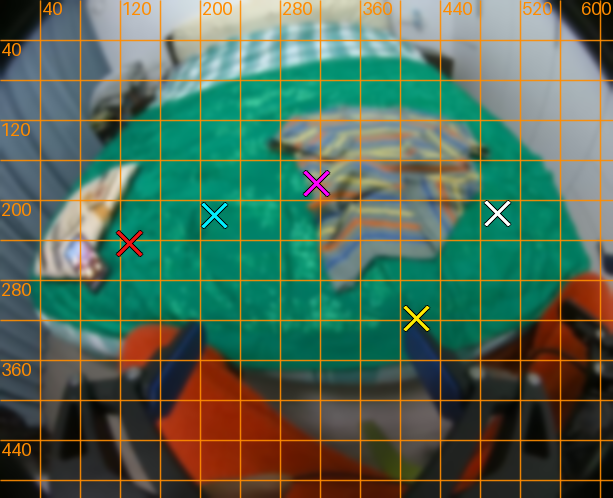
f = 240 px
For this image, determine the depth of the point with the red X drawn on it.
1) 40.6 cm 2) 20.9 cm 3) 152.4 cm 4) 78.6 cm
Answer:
1) 40.6 cm
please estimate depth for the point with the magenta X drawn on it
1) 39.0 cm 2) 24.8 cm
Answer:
1) 39.0 cm
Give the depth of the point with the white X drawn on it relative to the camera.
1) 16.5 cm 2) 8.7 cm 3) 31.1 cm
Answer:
3) 31.1 cm
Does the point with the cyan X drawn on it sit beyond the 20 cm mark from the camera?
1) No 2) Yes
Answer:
2) Yes
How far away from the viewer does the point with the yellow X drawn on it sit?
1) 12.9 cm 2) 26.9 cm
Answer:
2) 26.9 cm
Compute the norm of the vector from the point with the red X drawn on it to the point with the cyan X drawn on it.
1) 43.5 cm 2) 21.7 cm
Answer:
2) 21.7 cm
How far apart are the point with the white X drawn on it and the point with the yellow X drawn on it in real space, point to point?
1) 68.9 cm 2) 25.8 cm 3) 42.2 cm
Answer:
2) 25.8 cm
